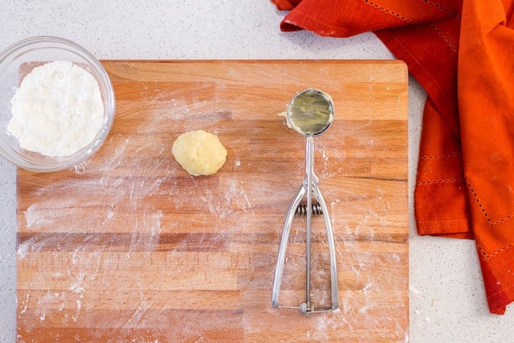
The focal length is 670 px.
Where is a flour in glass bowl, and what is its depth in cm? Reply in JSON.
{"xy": [56, 109], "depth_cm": 62.8}
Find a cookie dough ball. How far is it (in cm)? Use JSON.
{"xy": [199, 152], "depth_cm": 62.6}
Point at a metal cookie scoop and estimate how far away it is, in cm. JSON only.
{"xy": [310, 126], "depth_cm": 62.0}
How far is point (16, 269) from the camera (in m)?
0.66
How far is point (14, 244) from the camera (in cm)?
68.2
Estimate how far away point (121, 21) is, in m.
0.68
